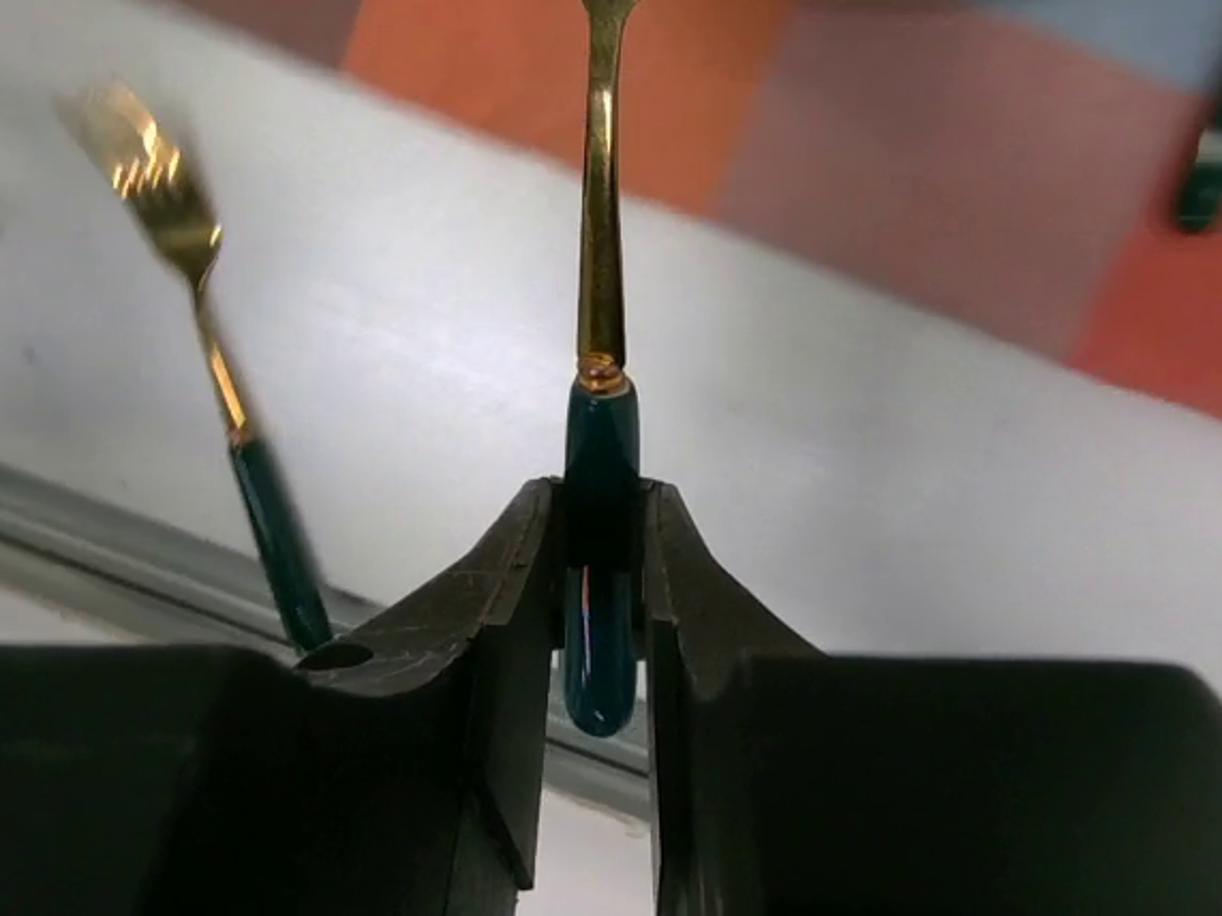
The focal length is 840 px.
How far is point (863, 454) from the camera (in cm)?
24.8
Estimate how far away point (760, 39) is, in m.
0.209
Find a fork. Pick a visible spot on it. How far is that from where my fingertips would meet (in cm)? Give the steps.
Where the fingertips would meet: pixel (602, 504), depth ~ 14.9 cm
Fork: pixel (110, 123), depth ~ 23.9 cm
Ahead = object depth - fingertip depth = 23.9 - 14.9 = 9.0 cm
Right of the fingertips ~ -14.5 cm
Down from the fingertips ~ -9.8 cm
Total distance = sqrt(ahead**2 + right**2 + down**2) = sqrt(9.0**2 + (-14.5)**2 + (-9.8)**2) = 19.7 cm
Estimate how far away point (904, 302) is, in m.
0.231
